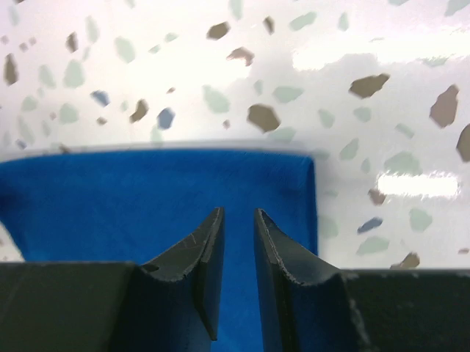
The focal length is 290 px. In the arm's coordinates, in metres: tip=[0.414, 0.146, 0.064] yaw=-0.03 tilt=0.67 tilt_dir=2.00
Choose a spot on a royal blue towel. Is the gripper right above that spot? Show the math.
Royal blue towel: pixel (114, 205)
Spot straight below the gripper: (262, 187)
Offset right in the picture ≈ -0.126 m
Offset up in the picture ≈ -0.028 m
Picture right, in the arm's axes = (cos(yaw), sin(yaw)) = (cos(-0.03), sin(-0.03)) = (1.000, -0.030)
Picture up, in the arm's axes = (-sin(yaw), cos(yaw)) = (0.030, 1.000)
Move = offset right × picture right + offset up × picture up = -0.126 × (1.000, -0.030) + (-0.028) × (0.030, 1.000) = (-0.127, -0.024) m
Goal = tip + move = (0.414, 0.146) + (-0.127, -0.024) = (0.287, 0.122) m
Distance to move = √((-0.127)² + (-0.024)²) = 0.129 m
Lined up (within 0.02 m)? 0.129 ≥ 0.02, so no
